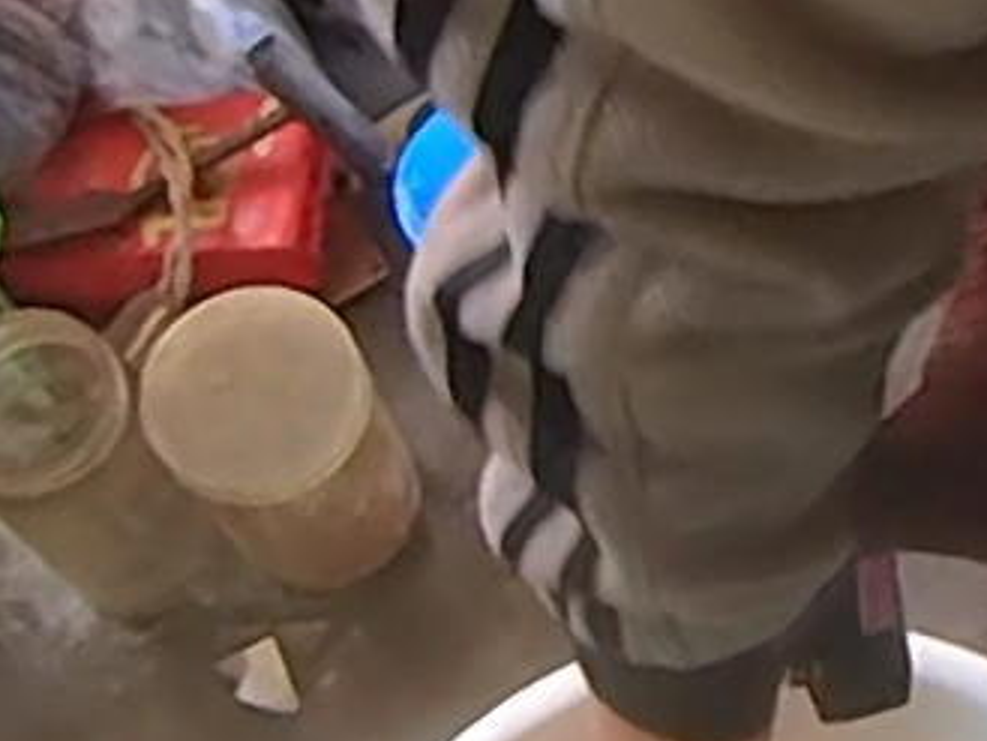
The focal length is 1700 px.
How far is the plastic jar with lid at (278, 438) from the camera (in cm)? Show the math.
Opposite edges: (206, 299), (349, 587)
Physical size ≈ 13.4 cm
Size in pixels = sqrt((349 - 206)^2 + (587 - 299)^2) = 322 px
Depth = focal length * physical size / size in pixels = 1700 * 13.4 / 322 = 70.7 cm
